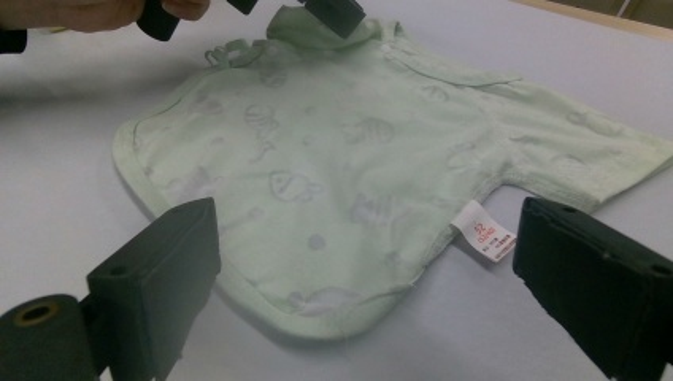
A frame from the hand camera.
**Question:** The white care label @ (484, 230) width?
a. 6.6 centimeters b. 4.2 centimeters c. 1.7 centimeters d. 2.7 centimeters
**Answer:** d

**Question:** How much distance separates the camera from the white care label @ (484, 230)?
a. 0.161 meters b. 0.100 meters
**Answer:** a

